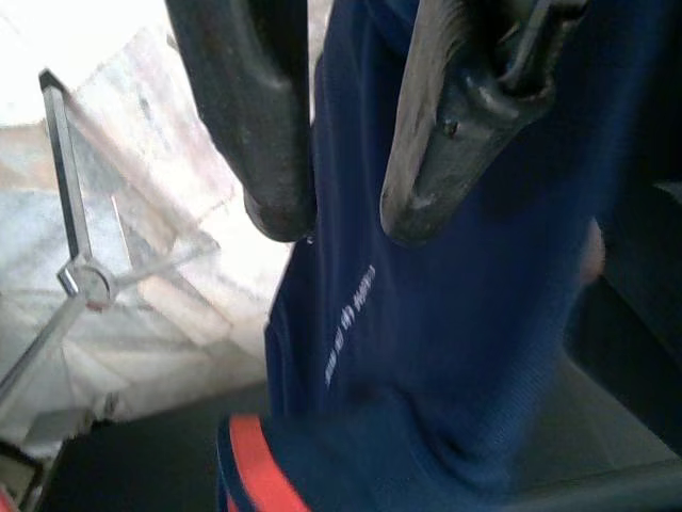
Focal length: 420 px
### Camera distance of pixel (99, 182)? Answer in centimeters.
Looks like 82.2 centimeters.

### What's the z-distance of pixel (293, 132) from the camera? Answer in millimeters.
61 millimeters.

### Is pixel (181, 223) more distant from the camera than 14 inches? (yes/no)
Yes

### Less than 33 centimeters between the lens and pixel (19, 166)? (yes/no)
No

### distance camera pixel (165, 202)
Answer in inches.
That's 33.9 inches.

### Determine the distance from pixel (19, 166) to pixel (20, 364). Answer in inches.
That's roughly 19.3 inches.

